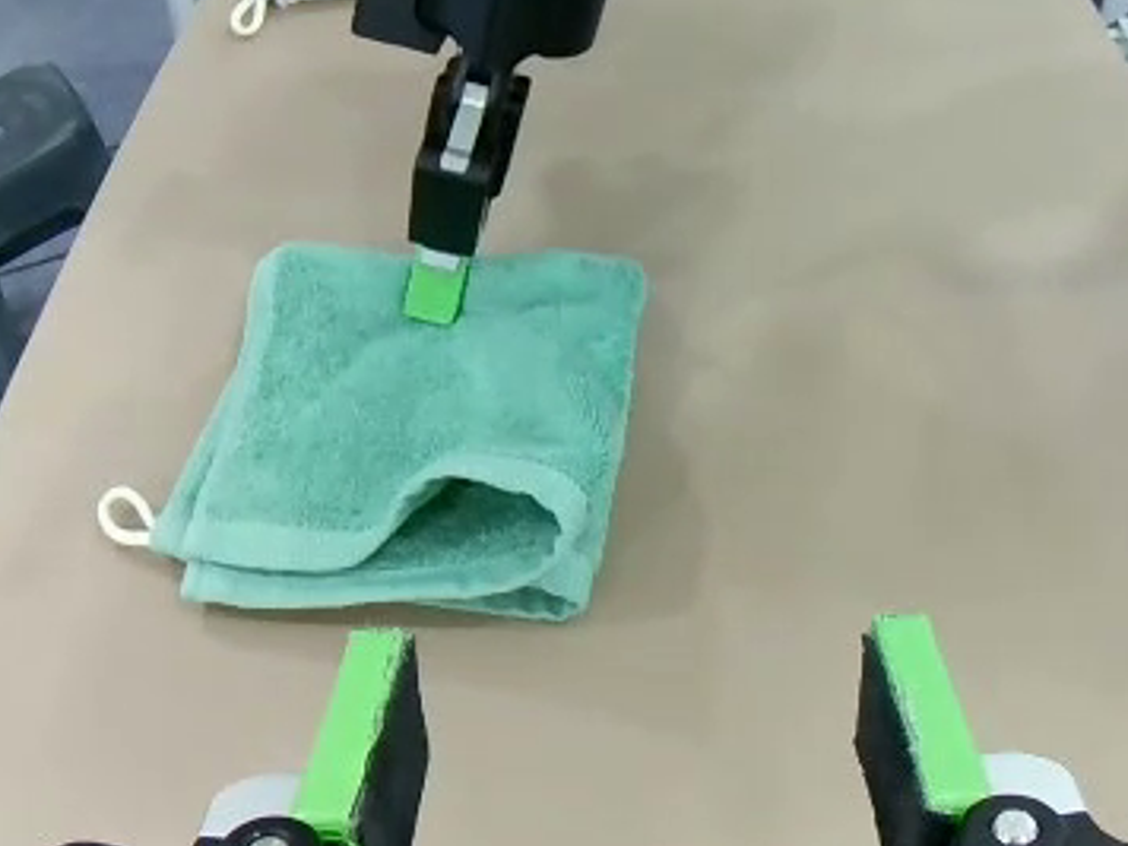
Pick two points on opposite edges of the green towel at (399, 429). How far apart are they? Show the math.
Actual span ~ 17.3 cm
Endpoints: (212, 422), (623, 439)
Span in pixels = sqrt((623 - 212)**2 + (439 - 422)**2) = 411 px
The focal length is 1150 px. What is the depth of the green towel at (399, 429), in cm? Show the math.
Distance from the camera = focal length * actual span / span in pixels = 1150 * 17.3 / 411 = 48.4 cm
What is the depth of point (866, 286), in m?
0.527
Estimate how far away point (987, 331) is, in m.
0.510
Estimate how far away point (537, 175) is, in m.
0.575
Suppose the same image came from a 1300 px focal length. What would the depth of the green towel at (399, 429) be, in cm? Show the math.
Distance from the camera = focal length * actual span / span in pixels = 1300 * 17.3 / 411 = 54.7 cm
